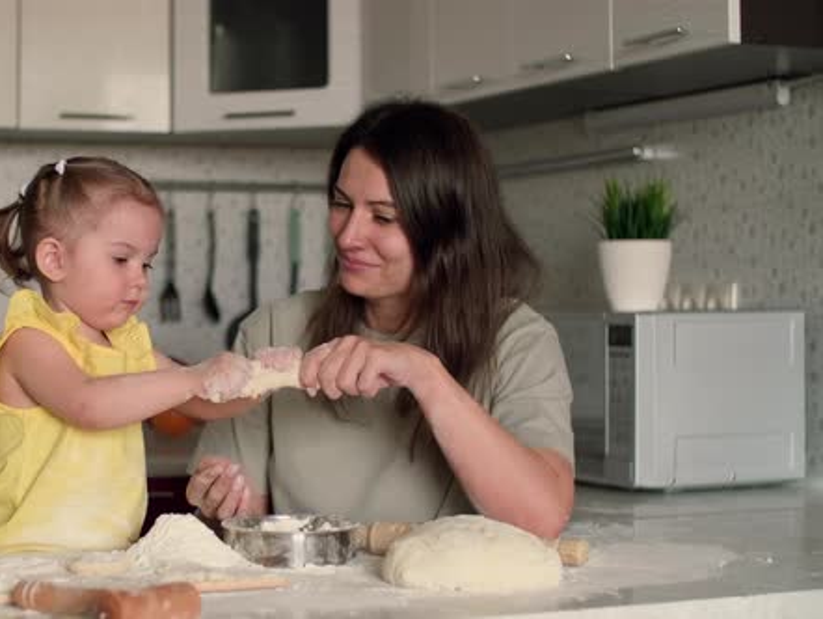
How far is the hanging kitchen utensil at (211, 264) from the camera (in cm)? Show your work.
Edge pixels: (209, 194), (216, 324)
Physical span ≈ 30.6 cm
Span in the image = √((216 - 209)² + (324 - 194)²) = 130 px
Focal length ≈ 1600 px
Depth = focal length × physical span / span in the image = 1600 × 30.6 / 130 = 376.6 cm
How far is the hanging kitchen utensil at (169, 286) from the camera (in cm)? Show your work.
Edge pixels: (170, 207), (170, 322)
Physical span ≈ 26.7 cm
Span in the image = 322 - 207 = 115 px
Depth = focal length × physical span / span in the image = 1600 × 26.7 / 115 = 371.5 cm
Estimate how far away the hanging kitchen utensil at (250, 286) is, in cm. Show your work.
Edge pixels: (256, 208), (231, 349)
Physical span ≈ 33.9 cm
Span in the image = √((256 - 231)² + (349 - 208)²) = 143 px
Depth = focal length × physical span / span in the image = 1600 × 33.9 / 143 = 379.3 cm
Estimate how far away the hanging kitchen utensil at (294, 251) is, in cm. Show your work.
Edge pixels: (294, 198), (294, 293)
Physical span ≈ 22.6 cm
Span in the image = 293 - 198 = 95 px
Depth = focal length × physical span / span in the image = 1600 × 22.6 / 95 = 380.6 cm
